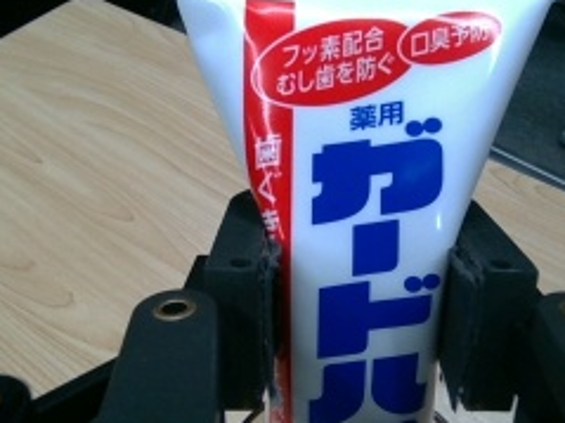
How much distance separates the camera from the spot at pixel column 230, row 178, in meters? around 0.354 m
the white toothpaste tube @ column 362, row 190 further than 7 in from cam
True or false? false
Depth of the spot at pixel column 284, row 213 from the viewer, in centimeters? around 8.1 cm
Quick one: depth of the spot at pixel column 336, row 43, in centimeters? around 7.2 cm
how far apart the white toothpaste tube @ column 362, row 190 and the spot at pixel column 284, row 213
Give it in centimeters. around 1.3 cm
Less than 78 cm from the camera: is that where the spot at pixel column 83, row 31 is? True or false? true
